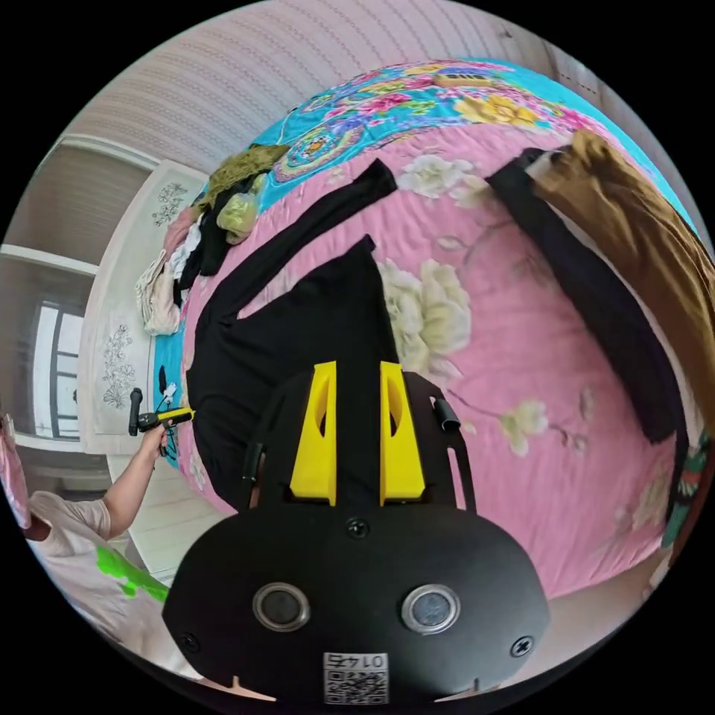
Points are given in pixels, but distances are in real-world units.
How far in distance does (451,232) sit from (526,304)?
11.5 centimetres

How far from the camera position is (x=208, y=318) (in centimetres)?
40.1

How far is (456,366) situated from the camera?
0.190 m

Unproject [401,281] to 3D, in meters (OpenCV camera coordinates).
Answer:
(0.054, -0.095, 0.226)

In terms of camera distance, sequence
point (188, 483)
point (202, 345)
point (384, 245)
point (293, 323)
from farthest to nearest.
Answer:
point (188, 483) > point (202, 345) > point (293, 323) > point (384, 245)

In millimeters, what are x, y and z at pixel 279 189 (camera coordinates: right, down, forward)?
(-179, -416, 374)

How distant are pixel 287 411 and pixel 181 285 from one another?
80.7cm

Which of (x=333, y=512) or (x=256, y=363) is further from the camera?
(x=256, y=363)

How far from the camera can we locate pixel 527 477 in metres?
0.139

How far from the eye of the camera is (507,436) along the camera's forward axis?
157 millimetres

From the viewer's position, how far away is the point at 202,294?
50.5 centimetres

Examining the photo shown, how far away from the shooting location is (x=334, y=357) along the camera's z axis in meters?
0.254

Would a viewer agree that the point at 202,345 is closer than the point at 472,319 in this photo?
No

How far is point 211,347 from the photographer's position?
0.390 metres

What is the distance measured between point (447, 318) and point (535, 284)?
10.5cm

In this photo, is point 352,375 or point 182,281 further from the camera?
point 182,281

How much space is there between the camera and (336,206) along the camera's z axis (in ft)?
0.858

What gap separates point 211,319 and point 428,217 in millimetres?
452

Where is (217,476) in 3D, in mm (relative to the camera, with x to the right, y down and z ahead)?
(-297, 241, 357)

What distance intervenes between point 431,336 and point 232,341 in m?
0.344

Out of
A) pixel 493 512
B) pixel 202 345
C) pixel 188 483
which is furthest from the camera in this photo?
pixel 188 483

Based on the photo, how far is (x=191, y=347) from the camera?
1.660 ft

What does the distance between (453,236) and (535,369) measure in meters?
0.166
